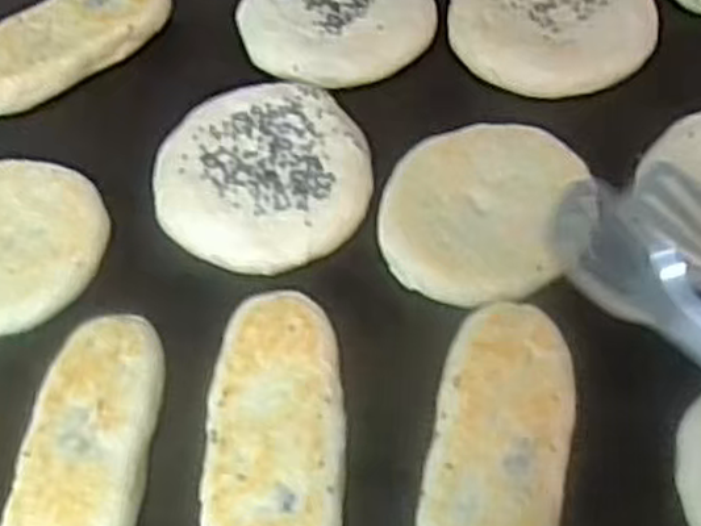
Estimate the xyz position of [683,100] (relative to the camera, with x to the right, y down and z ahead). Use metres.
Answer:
(0.202, -0.098, 0.612)

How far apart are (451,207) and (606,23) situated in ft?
0.573

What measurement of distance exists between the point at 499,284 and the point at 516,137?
0.100 metres

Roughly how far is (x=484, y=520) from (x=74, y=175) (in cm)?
30.6

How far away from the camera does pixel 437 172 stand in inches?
22.34

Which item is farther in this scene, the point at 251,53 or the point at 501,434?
the point at 251,53

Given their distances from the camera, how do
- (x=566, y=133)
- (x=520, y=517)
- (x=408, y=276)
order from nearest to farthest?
(x=520, y=517)
(x=408, y=276)
(x=566, y=133)

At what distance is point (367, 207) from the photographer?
570 mm

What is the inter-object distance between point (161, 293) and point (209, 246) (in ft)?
0.121

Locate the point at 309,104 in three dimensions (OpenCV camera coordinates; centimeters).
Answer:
(-2.4, -9.3, 59.5)

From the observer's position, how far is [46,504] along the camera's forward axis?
0.458 m

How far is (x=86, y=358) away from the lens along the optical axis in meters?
0.502

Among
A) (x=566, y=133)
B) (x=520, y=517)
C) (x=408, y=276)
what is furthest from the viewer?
(x=566, y=133)

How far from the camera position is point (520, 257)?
532 millimetres

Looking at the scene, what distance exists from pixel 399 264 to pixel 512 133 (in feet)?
0.353

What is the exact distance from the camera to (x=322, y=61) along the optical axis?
62.8cm

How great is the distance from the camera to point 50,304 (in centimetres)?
54.6

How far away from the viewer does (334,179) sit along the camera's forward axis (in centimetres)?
57.2

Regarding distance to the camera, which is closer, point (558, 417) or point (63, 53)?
point (558, 417)

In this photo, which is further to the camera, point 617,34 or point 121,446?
point 617,34

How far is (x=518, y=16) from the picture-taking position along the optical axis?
63.2 centimetres

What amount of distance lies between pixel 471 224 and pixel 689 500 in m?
0.182

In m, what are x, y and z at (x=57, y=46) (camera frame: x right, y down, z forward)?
(-0.186, -0.137, 0.642)
